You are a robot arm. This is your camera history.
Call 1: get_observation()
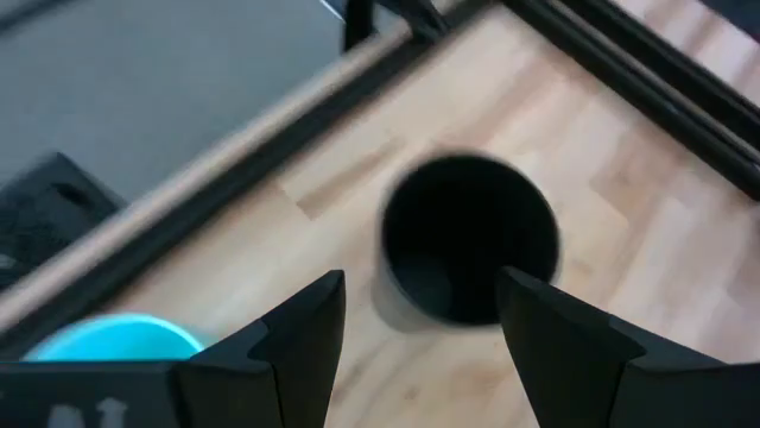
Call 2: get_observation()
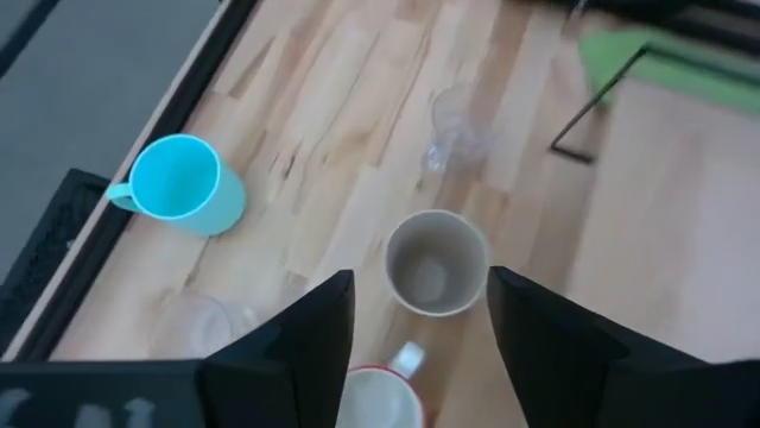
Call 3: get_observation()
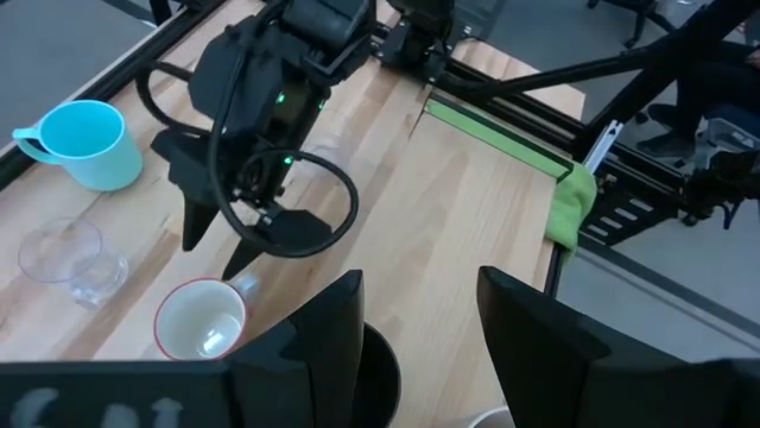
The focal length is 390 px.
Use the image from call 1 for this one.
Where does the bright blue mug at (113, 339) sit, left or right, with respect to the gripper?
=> left
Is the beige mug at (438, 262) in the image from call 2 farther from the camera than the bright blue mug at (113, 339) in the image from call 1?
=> yes
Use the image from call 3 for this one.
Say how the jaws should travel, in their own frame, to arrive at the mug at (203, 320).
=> 7.5 in left, 6.7 in down and 8.8 in forward
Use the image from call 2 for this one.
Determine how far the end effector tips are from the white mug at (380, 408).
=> 9.1 in
